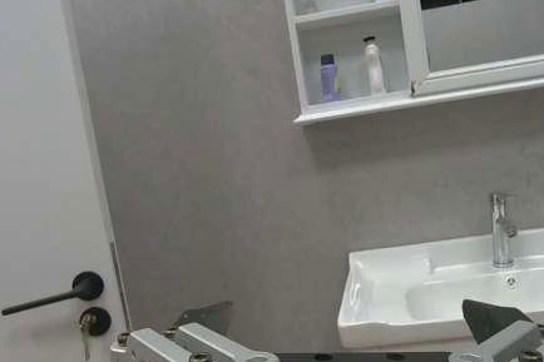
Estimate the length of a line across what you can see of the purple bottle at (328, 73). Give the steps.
Physical size ~ 11.5 cm
Edges: (327, 54), (331, 100)
Size in the image = sqrt((331 - 327)**2 + (100 - 54)**2) = 46 px
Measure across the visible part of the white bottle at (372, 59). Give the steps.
Physical size ~ 14.3 cm
Edges: (369, 36), (378, 93)
Size in the image = sqrt((378 - 369)**2 + (93 - 36)**2) = 58 px
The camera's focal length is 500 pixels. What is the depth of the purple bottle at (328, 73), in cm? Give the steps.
Depth = focal length * physical size / size in the image = 500 * 11.5 / 46 = 125.0 cm
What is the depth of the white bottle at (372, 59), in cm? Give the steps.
Depth = focal length * physical size / size in the image = 500 * 14.3 / 58 = 123.3 cm
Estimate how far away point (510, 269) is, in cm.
122.0
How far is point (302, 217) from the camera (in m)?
1.37
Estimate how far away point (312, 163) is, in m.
1.34
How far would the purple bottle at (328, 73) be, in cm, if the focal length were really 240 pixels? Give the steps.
Depth = focal length * physical size / size in the image = 240 * 11.5 / 46 = 60.0 cm
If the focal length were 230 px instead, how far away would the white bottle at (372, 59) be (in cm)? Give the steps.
Depth = focal length * physical size / size in the image = 230 * 14.3 / 58 = 56.7 cm
